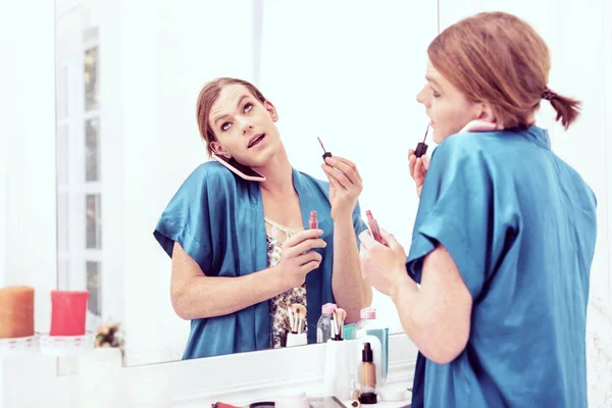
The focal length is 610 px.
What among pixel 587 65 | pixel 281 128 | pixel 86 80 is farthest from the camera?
pixel 587 65

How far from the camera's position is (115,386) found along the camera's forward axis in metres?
1.28

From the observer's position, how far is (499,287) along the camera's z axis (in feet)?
3.61

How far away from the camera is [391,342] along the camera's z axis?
185cm

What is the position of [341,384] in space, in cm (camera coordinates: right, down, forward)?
(9, 48, 164)

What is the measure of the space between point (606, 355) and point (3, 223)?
5.98ft

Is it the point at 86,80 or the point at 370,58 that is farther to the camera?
the point at 370,58

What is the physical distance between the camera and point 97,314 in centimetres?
138

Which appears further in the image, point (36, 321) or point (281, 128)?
point (281, 128)

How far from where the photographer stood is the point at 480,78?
1.17m

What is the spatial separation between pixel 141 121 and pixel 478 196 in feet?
2.61

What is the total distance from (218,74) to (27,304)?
689 mm

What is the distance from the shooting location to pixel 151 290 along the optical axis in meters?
1.44

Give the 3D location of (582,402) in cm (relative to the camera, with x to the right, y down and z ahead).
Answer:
(58, 41, 127)

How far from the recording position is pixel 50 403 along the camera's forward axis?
1.32m

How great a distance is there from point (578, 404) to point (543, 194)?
461mm

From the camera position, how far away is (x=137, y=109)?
4.68ft

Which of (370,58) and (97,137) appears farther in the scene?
(370,58)

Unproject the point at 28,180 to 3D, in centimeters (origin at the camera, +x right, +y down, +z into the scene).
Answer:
(-60, -5, 132)

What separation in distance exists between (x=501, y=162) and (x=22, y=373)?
107 cm

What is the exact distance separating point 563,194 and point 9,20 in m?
1.20

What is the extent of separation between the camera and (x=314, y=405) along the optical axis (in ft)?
5.11

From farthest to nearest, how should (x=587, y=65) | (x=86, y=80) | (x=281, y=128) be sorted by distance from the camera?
(x=587, y=65) → (x=281, y=128) → (x=86, y=80)
